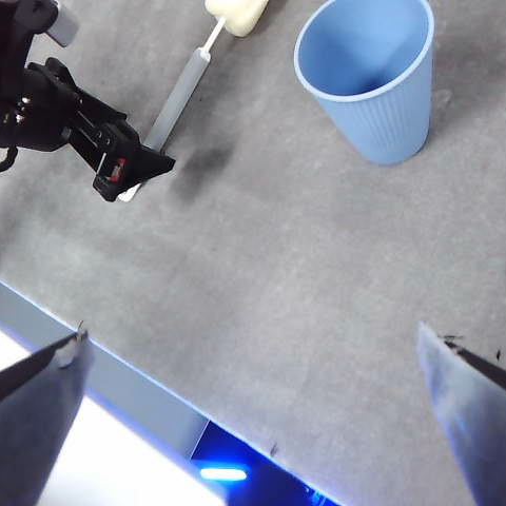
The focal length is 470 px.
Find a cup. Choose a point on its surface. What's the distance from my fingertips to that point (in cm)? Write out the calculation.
Where the fingertips would meet: at (259, 343), depth ≈ 13.4 cm
Cup: at (370, 78), depth ≈ 35.3 cm
Forward = object depth - fingertip depth = 35.3 - 13.4 = 21.9 cm
Right of the fingertips ≈ 8.2 cm
Down from the fingertips ≈ -15.4 cm
Straight-line distance = √(forward² + right² + down²) = √(21.9² + 8.2² + (-15.4)²) = 28.0 cm
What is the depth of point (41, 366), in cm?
10.4
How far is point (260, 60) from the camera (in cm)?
45.5
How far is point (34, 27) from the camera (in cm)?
30.7
